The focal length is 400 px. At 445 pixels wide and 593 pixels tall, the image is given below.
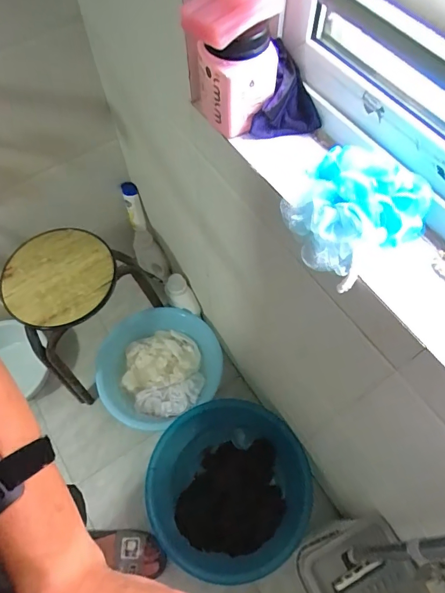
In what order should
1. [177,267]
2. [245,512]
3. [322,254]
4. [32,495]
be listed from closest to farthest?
[32,495] → [322,254] → [245,512] → [177,267]

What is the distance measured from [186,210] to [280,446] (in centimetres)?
76.2

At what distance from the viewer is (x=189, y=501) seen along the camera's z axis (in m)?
1.120

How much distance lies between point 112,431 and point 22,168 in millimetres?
795

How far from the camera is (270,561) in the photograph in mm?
993

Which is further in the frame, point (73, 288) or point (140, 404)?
point (140, 404)

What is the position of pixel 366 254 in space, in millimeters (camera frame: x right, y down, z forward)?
(158, -46, 443)

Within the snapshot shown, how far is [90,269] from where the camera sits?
3.356ft

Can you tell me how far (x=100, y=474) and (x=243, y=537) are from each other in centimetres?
46.2

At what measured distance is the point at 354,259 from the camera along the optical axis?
1.446ft

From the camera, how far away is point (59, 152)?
103.7 centimetres

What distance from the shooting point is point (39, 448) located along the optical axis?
28.9 centimetres

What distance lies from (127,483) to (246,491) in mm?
392

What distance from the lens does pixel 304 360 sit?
47.12 inches

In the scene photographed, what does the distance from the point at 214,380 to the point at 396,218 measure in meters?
1.010

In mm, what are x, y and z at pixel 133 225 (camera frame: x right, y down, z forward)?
(-279, -222, 1272)

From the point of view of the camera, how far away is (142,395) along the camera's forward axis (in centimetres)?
125.2

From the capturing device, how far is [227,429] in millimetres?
1189

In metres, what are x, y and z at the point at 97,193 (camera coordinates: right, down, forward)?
(-0.364, -0.301, 1.180)

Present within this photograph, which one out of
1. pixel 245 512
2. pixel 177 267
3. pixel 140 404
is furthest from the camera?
pixel 177 267

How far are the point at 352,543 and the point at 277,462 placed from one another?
1.220ft

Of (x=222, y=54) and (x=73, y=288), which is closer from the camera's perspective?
(x=222, y=54)
